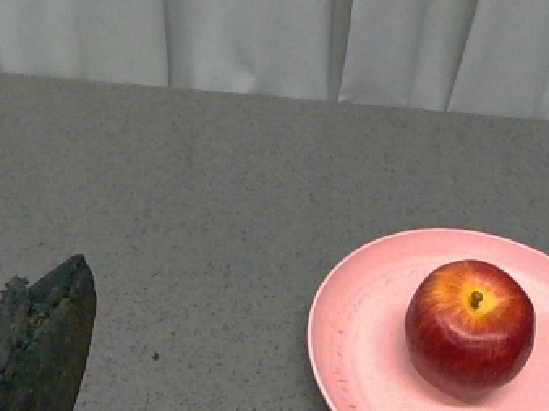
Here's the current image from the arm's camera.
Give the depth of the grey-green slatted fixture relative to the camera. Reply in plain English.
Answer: I don't see a grey-green slatted fixture.
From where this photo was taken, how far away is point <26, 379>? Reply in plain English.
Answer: Maybe 0.08 m.
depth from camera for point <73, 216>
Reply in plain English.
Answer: 0.56 m from the camera.
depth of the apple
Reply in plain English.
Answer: The apple sits about 0.38 m away.
